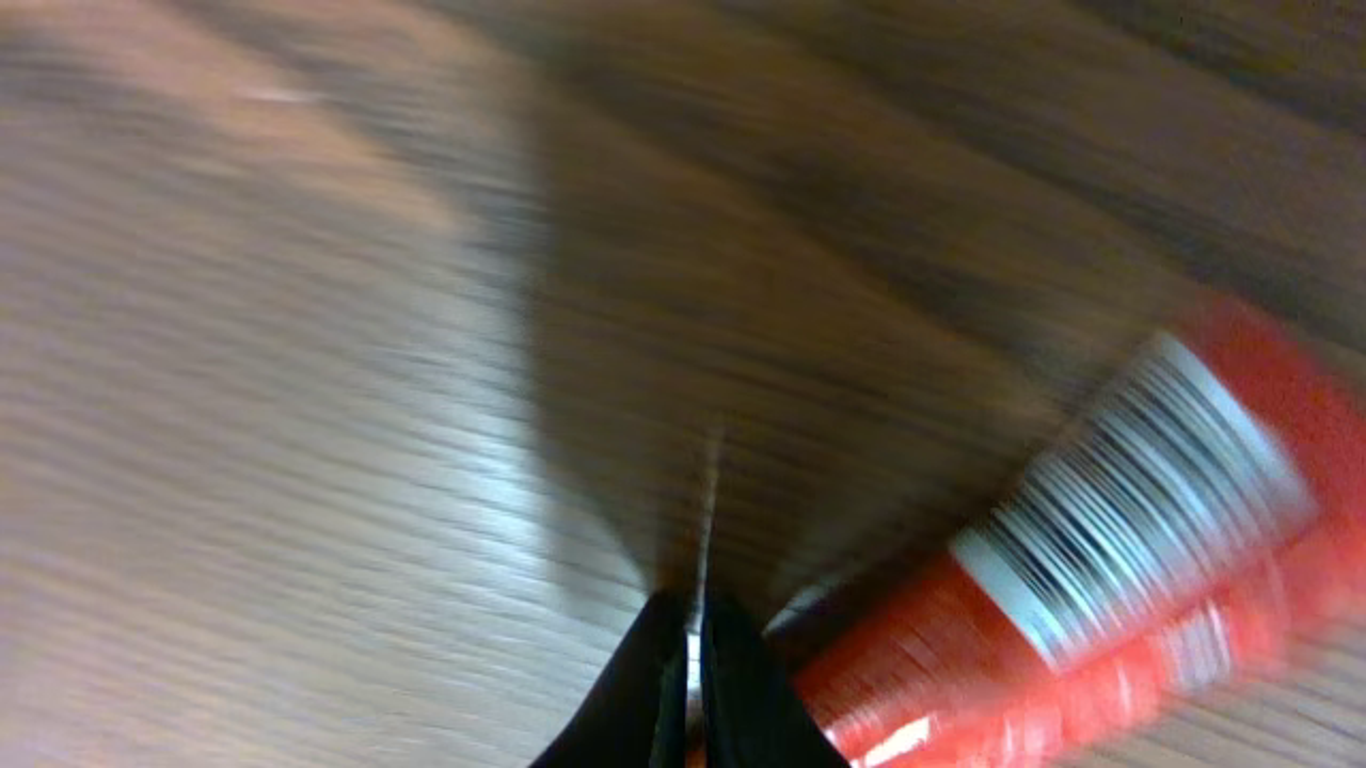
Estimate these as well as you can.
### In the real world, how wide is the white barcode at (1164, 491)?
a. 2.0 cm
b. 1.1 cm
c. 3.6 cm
c.

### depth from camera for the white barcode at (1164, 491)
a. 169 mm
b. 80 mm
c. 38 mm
b.

